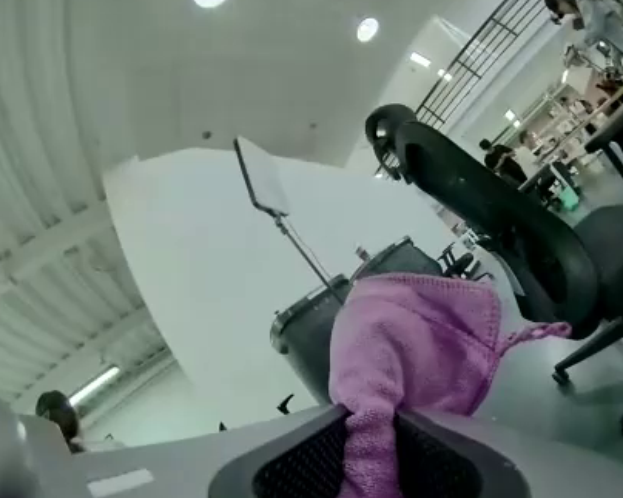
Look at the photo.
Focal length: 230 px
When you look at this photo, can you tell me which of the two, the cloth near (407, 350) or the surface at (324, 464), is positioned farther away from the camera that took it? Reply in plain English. The cloth near (407, 350) is the more distant one.
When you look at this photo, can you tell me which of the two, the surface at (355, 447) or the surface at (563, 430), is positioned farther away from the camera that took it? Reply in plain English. The surface at (563, 430) is the more distant one.
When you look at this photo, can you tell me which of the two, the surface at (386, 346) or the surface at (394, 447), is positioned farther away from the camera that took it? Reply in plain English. The surface at (386, 346) is the more distant one.
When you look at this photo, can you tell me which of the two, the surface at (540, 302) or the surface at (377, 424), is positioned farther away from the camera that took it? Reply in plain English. The surface at (540, 302) is the more distant one.
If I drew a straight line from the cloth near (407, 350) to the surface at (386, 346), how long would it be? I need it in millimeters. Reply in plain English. Just about 12 mm.
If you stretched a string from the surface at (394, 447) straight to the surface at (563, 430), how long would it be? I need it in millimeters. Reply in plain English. Around 892 mm.
